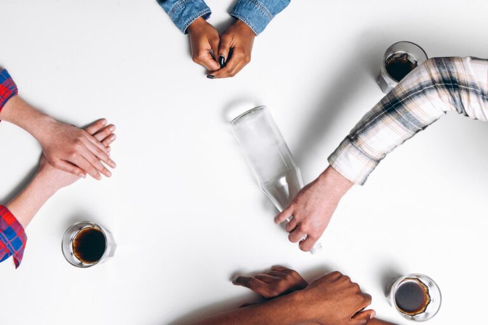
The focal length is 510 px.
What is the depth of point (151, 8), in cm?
92.8
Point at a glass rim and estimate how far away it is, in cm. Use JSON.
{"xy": [429, 287], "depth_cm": 84.4}
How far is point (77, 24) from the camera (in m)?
0.926
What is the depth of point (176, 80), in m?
0.913
